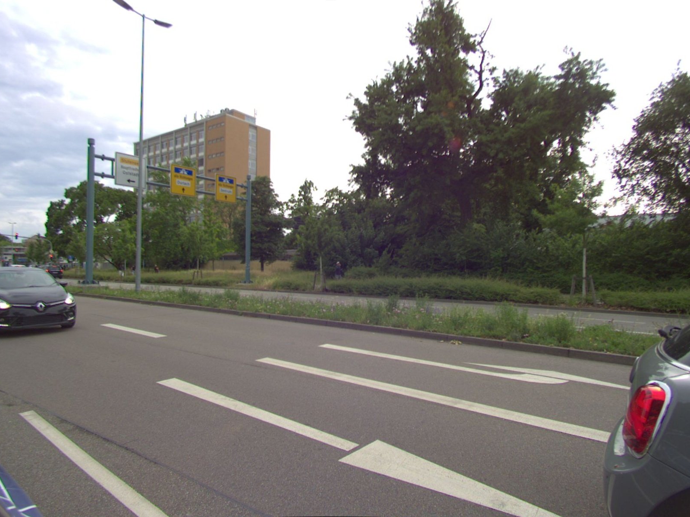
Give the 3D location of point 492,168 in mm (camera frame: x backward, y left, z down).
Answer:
(-28063, -9535, -5661)

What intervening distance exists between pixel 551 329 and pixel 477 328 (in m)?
1.23

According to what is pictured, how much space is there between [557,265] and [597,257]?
1.89 meters

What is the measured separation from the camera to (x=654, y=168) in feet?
70.7

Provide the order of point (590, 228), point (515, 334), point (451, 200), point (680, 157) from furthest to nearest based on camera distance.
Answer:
point (451, 200)
point (680, 157)
point (590, 228)
point (515, 334)

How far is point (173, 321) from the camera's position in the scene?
11.1 meters

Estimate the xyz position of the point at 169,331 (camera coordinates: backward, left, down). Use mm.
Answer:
(-9448, 3898, 1572)

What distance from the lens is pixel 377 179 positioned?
107 feet

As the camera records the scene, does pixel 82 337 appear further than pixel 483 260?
No

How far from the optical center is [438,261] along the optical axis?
95.3 feet

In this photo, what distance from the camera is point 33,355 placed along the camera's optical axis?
7.03 meters

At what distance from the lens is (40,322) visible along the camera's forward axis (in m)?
9.31

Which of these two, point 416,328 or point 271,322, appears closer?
point 416,328

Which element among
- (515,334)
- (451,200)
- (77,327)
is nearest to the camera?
(515,334)

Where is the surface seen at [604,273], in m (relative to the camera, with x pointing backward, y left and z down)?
(-22.39, -13.25, 0.76)

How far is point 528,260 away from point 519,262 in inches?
19.2

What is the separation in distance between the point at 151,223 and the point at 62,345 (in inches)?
2030

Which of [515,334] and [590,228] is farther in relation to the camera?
[590,228]

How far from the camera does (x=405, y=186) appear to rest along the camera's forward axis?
90.3 feet

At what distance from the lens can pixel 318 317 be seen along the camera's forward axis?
10.3 meters

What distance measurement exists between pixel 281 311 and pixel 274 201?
37.1 m

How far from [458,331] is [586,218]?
10729 millimetres

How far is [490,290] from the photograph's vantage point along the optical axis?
18.5 m
